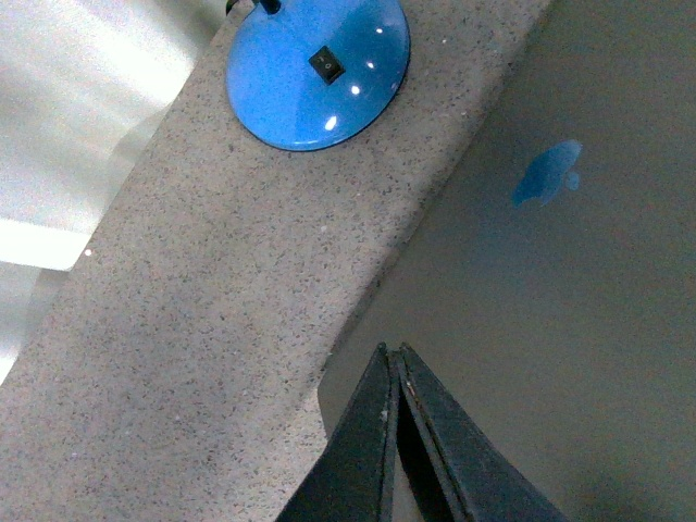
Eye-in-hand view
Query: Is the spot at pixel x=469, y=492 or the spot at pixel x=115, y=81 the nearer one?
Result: the spot at pixel x=469, y=492
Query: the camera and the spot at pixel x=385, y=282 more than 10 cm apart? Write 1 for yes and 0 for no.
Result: 1
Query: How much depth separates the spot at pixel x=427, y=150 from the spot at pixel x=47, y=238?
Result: 4.6 cm
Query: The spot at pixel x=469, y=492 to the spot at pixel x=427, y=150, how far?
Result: 24.7 cm
